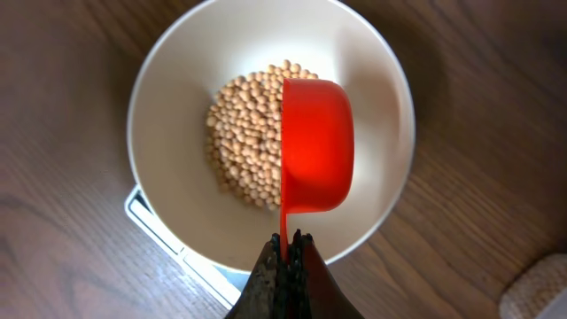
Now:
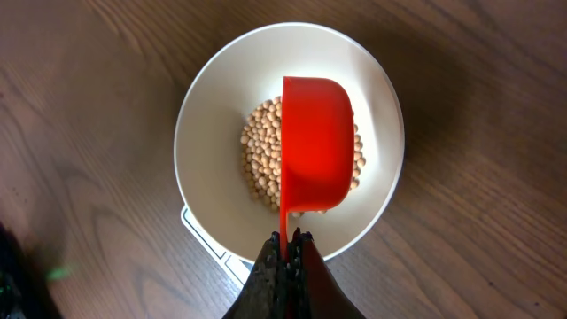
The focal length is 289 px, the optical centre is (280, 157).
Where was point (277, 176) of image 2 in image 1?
[253, 167]
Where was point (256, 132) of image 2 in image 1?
[226, 113]
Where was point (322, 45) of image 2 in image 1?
[319, 19]
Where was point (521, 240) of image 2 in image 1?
[477, 225]
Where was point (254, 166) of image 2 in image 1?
[224, 153]
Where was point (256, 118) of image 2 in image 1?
[226, 96]
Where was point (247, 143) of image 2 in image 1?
[215, 125]
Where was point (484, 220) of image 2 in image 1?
[448, 207]
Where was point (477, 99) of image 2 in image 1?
[451, 91]
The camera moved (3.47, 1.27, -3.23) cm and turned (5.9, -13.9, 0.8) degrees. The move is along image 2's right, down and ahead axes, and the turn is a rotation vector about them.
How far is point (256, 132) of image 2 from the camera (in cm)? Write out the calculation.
Match in image 1: (226, 113)
Lens distortion: small
Corrected for the turn = (226, 113) rotated by (-5.9, 13.9, -0.8) degrees = (297, 144)
Shift in x = 297 - 256 = 41 px
Pixels from centre = 297 - 280 = 17 px
Depth = (focal length * move right - pixels from centre * move ahead) / shift = (289 * 3.47 - 17 * (-3.23)) / 41 = (1002.83 - (-54.91)) / 41 = 1057.74 / 41 = 25.8 cm
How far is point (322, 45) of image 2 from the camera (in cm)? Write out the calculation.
Match in image 1: (319, 19)
Lens distortion: small
Corrected for the turn = (319, 19) rotated by (-5.9, 13.9, -0.8) degrees = (389, 46)
Shift in x = 389 - 322 = 67 px
Pixels from centre = 389 - 280 = 109 px
Depth = (focal length * move right - pixels from centre * move ahead) / shift = (289 * 3.47 - 109 * (-3.23)) / 67 = (1002.83 - (-352.07)) / 67 = 1354.9 / 67 = 20.2 cm
